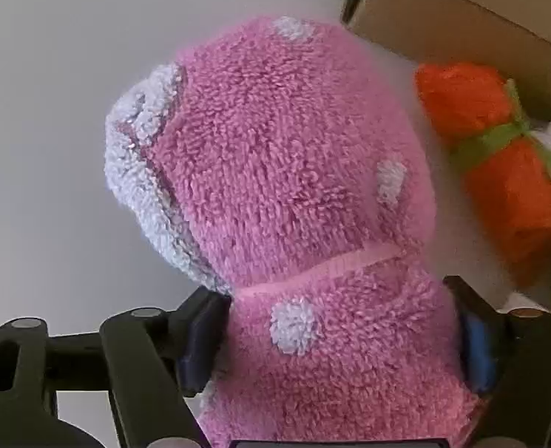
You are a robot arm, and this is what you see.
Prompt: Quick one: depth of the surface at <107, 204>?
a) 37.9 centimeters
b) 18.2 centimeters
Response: b) 18.2 centimeters

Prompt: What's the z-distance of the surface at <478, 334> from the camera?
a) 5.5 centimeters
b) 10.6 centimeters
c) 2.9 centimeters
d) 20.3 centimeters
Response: b) 10.6 centimeters

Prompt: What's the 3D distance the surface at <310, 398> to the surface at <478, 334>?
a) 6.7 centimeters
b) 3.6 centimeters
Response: b) 3.6 centimeters

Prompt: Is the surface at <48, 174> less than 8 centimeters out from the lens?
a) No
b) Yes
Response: a) No

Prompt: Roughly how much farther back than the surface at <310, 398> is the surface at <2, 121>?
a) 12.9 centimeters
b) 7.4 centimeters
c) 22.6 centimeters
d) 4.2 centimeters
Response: b) 7.4 centimeters

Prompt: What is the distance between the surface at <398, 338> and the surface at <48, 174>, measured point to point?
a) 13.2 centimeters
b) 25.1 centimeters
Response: a) 13.2 centimeters

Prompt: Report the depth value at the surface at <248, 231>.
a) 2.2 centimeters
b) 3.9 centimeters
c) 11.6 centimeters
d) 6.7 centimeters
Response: c) 11.6 centimeters

